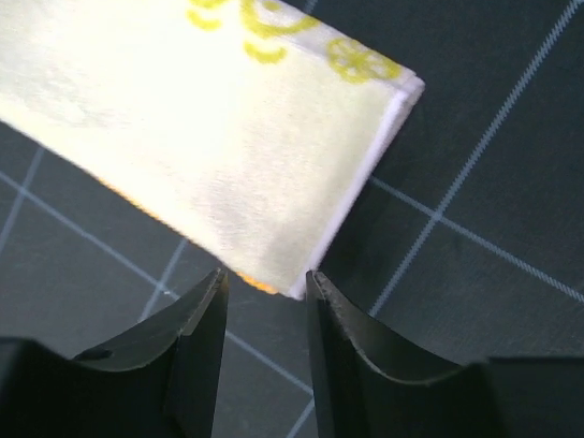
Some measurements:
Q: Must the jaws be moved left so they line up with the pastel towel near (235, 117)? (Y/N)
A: Y
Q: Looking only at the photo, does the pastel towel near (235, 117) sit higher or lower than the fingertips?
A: higher
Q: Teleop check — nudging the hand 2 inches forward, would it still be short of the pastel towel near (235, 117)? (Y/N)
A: Y
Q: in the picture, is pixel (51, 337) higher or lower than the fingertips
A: lower
